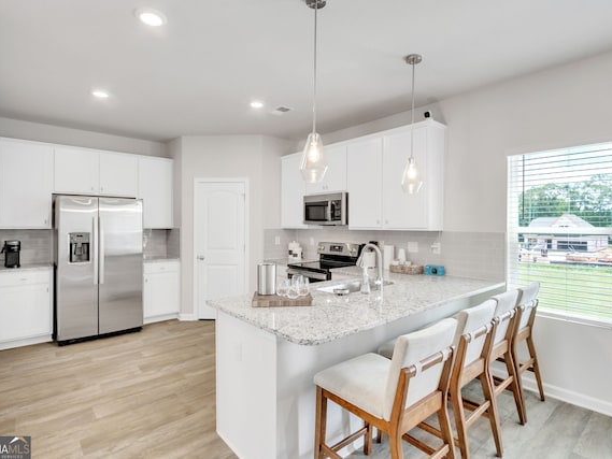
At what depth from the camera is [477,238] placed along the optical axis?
3244mm

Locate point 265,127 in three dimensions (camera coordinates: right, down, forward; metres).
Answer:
(-0.51, -1.29, 4.50)

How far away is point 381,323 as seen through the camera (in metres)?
1.80

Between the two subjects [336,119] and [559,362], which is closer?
[559,362]

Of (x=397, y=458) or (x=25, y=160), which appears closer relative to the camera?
(x=397, y=458)

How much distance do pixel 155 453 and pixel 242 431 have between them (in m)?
0.57

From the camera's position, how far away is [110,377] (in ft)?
10.4

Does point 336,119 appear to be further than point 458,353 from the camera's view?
Yes

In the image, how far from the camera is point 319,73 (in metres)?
2.91

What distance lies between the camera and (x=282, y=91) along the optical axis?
334 cm

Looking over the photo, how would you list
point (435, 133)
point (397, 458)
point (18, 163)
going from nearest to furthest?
point (397, 458) → point (435, 133) → point (18, 163)

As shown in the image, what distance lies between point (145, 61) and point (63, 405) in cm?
266

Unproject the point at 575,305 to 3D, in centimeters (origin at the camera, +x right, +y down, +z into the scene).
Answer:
(209, 59, 277)

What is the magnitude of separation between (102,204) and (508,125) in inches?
168

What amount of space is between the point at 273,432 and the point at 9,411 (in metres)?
2.14

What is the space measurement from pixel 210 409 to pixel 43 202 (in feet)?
10.5

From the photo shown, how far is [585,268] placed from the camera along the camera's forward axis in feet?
8.95

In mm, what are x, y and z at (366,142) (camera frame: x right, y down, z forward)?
(634, -917, 3768)

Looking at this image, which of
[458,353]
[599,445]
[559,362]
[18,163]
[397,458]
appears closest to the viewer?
[397,458]

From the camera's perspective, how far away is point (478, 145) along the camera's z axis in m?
3.24

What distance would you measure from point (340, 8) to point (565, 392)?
317 cm

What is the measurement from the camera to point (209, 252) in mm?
4905

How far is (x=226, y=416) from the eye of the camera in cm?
219
